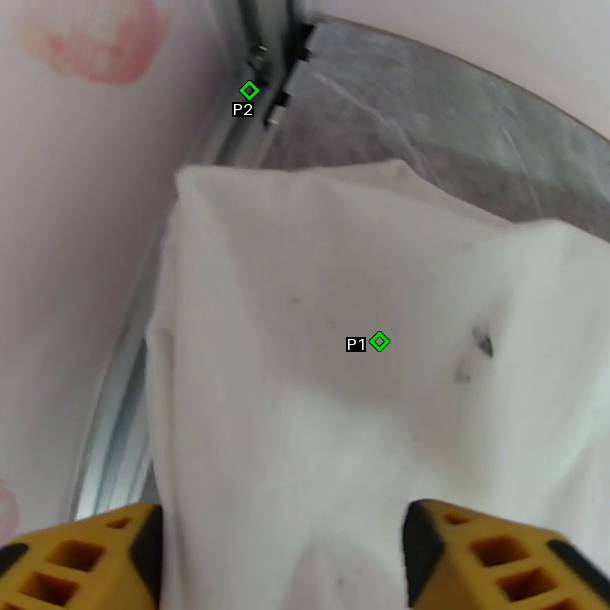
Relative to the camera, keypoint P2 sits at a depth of 178 mm.
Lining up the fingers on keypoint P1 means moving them 25 mm right and 21 mm up.
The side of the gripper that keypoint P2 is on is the left.
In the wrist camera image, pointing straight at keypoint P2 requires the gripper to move up.
